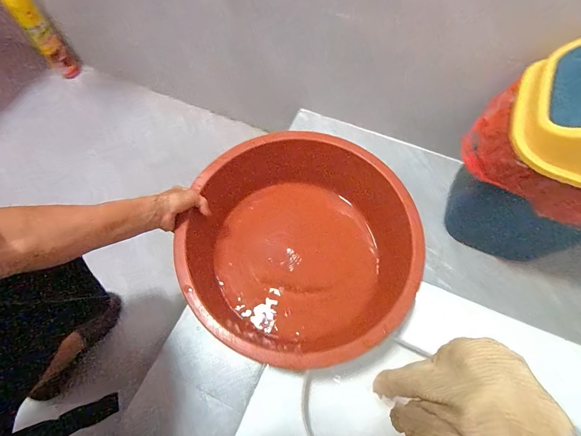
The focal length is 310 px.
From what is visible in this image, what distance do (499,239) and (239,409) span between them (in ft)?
1.755

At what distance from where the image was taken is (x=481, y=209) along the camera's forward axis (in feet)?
1.940

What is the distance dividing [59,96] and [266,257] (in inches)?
37.22

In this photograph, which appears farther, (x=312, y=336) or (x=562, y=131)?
(x=312, y=336)

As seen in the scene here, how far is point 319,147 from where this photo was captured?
22.78 inches

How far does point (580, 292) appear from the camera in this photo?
55.6 cm

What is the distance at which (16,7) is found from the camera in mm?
815

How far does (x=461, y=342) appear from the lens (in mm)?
288

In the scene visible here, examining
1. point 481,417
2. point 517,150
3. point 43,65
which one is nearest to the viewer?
point 481,417

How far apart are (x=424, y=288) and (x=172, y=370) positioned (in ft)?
1.547

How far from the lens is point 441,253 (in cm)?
61.8

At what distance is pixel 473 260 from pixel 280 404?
431 millimetres

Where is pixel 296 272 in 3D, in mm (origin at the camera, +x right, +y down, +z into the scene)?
(11, 102, 598)

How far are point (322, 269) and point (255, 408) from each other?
0.254 metres

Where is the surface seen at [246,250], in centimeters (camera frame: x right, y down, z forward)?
(-8.5, 6.1, 60.6)

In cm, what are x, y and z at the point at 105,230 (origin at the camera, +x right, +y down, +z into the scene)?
(-23.8, 1.5, 40.0)

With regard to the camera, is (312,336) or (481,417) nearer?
(481,417)

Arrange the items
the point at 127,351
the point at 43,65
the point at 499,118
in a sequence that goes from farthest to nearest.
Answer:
the point at 43,65 → the point at 127,351 → the point at 499,118

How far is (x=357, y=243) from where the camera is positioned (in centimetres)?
59.4

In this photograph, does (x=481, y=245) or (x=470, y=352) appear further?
(x=481, y=245)

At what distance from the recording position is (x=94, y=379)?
0.630 metres

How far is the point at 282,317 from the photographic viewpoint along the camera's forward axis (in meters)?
0.559

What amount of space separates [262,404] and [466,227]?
483 mm
